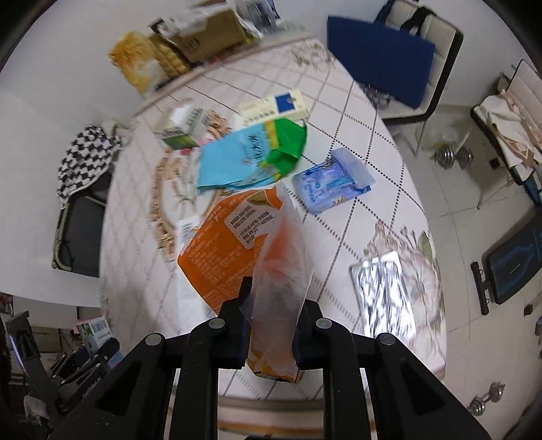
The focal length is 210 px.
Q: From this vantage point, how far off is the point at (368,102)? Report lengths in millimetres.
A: 295 millimetres
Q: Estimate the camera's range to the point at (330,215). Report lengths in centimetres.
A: 26.6 centimetres
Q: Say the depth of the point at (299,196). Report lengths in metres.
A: 0.283 metres
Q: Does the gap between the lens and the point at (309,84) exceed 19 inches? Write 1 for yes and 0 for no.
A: 0
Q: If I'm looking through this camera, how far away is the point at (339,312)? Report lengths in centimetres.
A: 23.0 centimetres
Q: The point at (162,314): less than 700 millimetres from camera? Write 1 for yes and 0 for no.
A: 1
